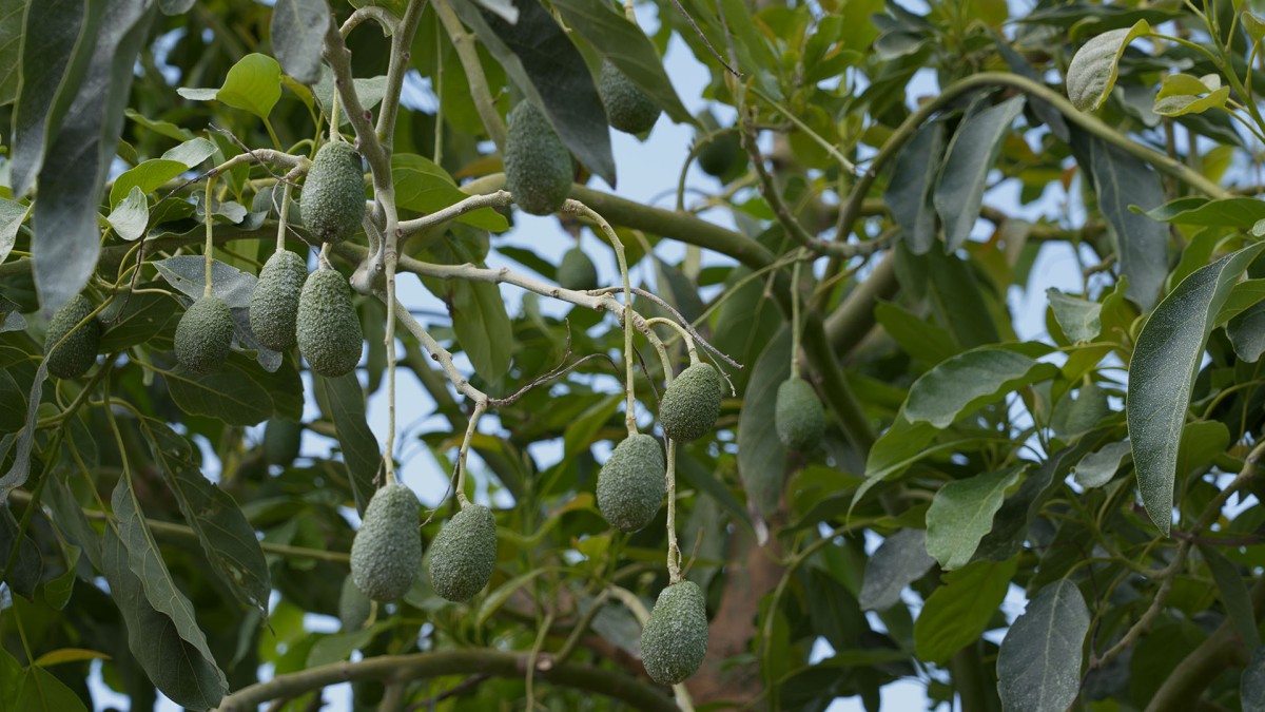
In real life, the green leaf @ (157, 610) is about 0.19 metres long.
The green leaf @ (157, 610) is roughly 0.05 metres across.
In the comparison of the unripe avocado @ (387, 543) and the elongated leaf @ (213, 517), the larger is the elongated leaf.
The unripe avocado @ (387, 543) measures 0.04 metres across.
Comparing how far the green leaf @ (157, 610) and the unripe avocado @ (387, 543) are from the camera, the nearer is the unripe avocado.
